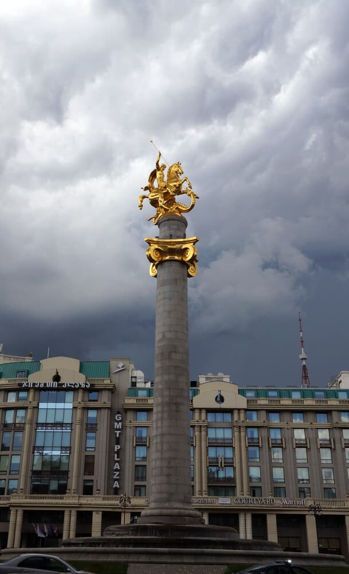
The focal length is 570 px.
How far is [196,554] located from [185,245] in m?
22.2

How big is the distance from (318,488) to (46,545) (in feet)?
125

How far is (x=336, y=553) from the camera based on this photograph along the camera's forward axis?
7706cm

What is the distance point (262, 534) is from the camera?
77.9 metres

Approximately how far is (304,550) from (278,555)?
47944 mm

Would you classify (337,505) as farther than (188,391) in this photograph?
Yes

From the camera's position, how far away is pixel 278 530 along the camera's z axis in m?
77.8

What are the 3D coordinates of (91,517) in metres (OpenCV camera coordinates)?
(-11.09, 30.92, 76.69)

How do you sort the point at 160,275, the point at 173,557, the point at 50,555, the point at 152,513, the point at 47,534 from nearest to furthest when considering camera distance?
the point at 50,555, the point at 173,557, the point at 152,513, the point at 160,275, the point at 47,534

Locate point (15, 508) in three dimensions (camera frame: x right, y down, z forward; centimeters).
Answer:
(-2102, 2933, 7556)

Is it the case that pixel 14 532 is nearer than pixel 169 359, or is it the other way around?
pixel 169 359

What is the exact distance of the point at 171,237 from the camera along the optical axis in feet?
149

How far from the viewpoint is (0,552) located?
112 feet

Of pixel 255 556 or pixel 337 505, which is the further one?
pixel 337 505

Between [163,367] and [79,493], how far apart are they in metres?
44.9

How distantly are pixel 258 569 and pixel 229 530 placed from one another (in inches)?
621

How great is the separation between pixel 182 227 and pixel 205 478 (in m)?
45.7

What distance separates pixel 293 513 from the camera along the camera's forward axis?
251 feet

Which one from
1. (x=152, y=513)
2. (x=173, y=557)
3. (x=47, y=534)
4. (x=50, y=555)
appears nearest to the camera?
(x=50, y=555)

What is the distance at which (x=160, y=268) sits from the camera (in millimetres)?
44594

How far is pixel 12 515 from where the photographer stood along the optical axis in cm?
7538

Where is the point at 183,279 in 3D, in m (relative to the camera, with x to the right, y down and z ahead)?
(0.71, -0.55, 44.03)

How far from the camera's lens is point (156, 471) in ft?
129
